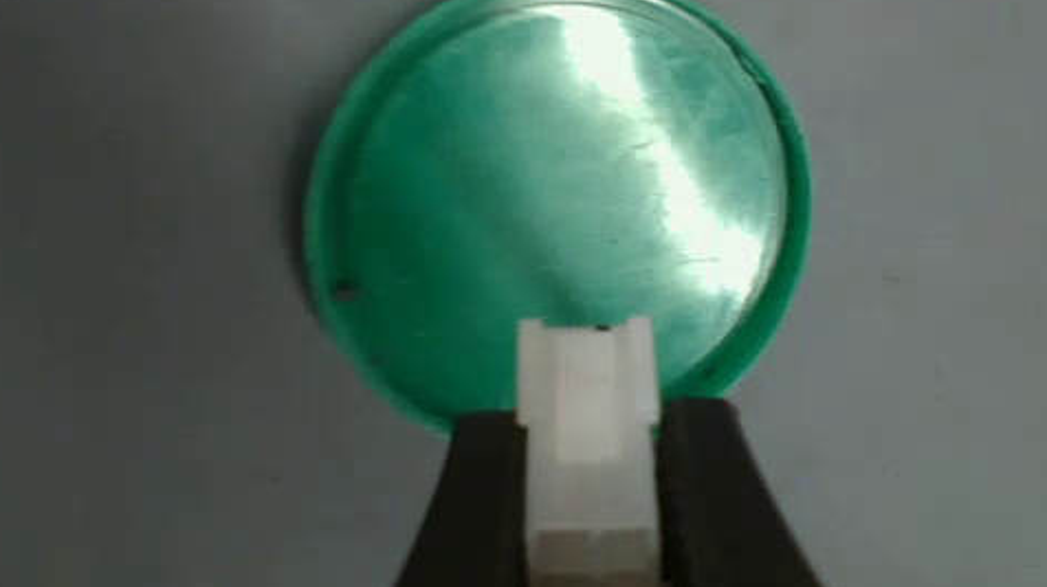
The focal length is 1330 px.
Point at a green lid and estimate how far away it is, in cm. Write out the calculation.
Position in the image: (566, 152)
Endpoints: (306, 223), (806, 161)
Span in the image = √((806 − 306)² + (223 − 161)²) = 504 px
Physical span ≈ 8.6 cm
Depth = focal length × physical span ÷ span in the image = 1330 × 8.6 ÷ 504 = 22.7 cm
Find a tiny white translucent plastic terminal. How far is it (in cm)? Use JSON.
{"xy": [586, 383], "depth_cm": 11.3}
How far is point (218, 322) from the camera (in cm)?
22.7
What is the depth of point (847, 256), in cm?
24.1
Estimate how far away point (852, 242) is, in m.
0.240
